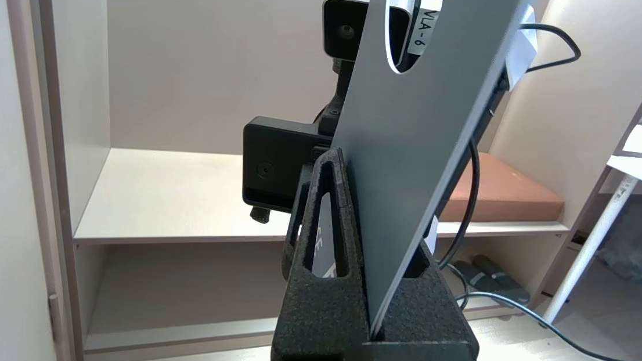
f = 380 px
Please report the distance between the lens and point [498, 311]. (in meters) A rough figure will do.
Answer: The distance from the camera to point [498, 311] is 1.38 m.
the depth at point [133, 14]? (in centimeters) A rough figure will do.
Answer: Point [133, 14] has a depth from the camera of 97 cm.
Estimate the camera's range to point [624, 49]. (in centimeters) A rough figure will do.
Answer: The z-distance from the camera to point [624, 49] is 113 cm.
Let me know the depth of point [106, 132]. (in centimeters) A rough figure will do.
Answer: Point [106, 132] appears at a camera distance of 101 cm.
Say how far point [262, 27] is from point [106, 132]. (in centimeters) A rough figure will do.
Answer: The distance separating point [262, 27] and point [106, 132] is roughly 53 cm.
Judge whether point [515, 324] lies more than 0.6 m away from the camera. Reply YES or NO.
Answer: YES
